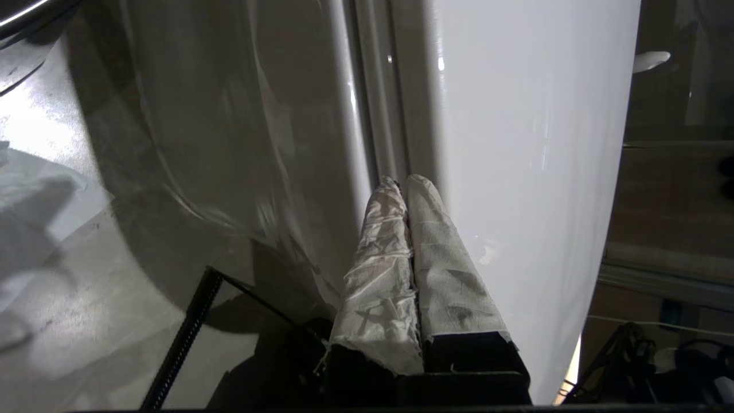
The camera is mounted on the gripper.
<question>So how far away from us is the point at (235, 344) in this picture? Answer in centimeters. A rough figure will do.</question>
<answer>58</answer>
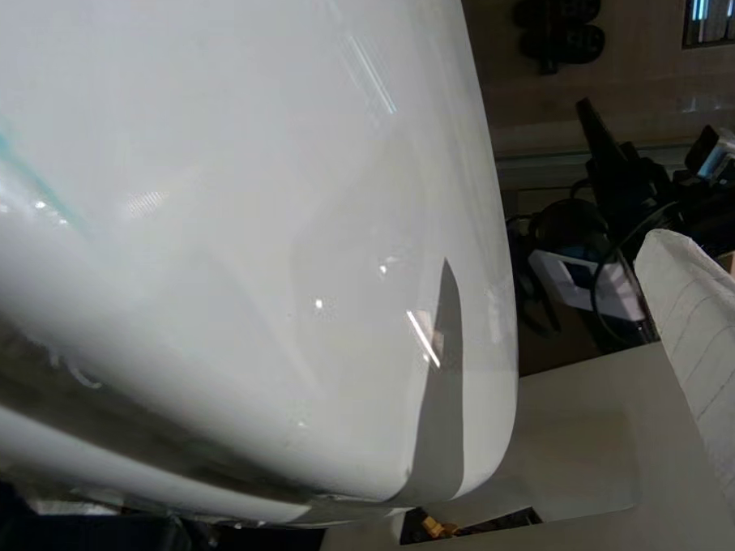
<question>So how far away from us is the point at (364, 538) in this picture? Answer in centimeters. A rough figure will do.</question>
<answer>32</answer>
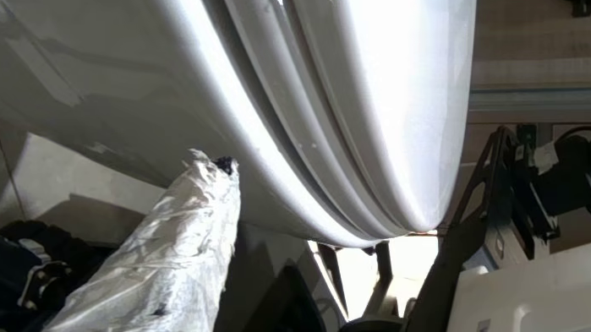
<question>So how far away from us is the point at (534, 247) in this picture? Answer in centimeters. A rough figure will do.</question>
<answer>59</answer>
